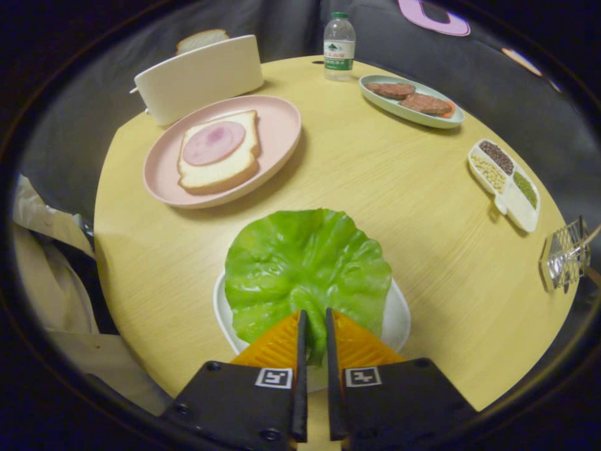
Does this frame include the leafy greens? Yes
